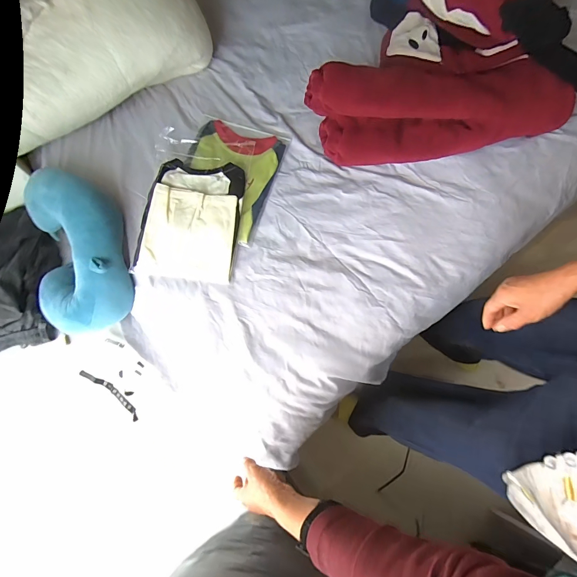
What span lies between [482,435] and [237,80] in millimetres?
931

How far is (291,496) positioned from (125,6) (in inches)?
36.32

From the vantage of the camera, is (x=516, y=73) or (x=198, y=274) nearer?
(x=198, y=274)

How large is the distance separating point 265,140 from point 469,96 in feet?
1.481

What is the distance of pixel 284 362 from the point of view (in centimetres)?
65.4

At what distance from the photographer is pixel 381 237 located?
737 mm

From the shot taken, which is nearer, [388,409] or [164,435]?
[164,435]

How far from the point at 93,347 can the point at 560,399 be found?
0.888m

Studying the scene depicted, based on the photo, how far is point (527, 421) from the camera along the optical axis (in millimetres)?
487

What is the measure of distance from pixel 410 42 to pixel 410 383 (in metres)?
0.848

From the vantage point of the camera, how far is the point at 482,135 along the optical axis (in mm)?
731

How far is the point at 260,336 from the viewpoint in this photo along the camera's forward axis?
66.5cm

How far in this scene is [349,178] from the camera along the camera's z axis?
77.4cm

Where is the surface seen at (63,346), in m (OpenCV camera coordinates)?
(-0.534, 0.137, 0.787)

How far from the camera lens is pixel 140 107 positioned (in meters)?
0.812

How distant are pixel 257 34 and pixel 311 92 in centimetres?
32.0

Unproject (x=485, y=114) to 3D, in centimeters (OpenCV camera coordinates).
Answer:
(42.4, -37.6, 71.5)

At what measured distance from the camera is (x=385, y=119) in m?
0.734

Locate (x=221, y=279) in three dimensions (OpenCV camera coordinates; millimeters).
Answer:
(-139, -19, 686)

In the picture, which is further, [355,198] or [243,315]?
[355,198]

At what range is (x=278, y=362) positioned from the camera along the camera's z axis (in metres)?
0.654
